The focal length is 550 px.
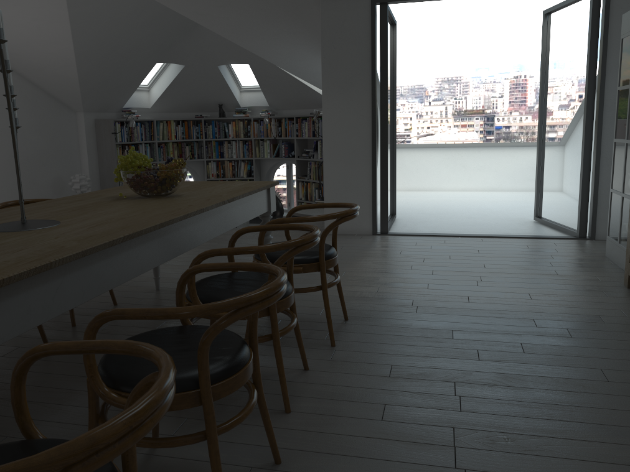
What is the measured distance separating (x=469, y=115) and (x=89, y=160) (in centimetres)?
1592

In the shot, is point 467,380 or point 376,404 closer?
point 376,404

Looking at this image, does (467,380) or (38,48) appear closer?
(467,380)

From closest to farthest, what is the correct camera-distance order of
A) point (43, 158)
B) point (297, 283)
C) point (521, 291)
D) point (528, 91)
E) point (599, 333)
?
point (599, 333) < point (521, 291) < point (297, 283) < point (43, 158) < point (528, 91)

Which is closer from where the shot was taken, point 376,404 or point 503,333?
point 376,404

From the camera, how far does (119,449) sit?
857 millimetres

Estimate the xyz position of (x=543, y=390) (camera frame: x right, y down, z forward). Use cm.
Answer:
(100, 68, 244)

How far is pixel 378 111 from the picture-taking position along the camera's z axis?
7994mm

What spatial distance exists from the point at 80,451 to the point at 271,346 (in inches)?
87.2

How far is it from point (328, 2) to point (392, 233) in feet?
8.12

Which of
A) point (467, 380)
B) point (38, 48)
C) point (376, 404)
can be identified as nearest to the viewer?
point (376, 404)

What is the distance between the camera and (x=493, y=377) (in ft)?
8.44

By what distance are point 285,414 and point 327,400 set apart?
20 cm

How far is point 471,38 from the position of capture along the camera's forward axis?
20.7 meters

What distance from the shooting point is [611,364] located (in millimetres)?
2678

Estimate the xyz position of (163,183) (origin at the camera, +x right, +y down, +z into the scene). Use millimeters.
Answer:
(-802, -277, 2910)

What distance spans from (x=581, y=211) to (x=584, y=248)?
512 mm

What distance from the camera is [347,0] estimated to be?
18.0 ft

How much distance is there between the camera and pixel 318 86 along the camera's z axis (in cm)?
745

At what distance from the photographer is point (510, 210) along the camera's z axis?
730 cm

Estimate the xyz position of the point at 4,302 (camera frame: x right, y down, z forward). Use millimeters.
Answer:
(-835, 179, 1489)

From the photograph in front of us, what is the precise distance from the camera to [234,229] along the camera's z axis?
21.1ft

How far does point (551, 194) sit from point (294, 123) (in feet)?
48.4
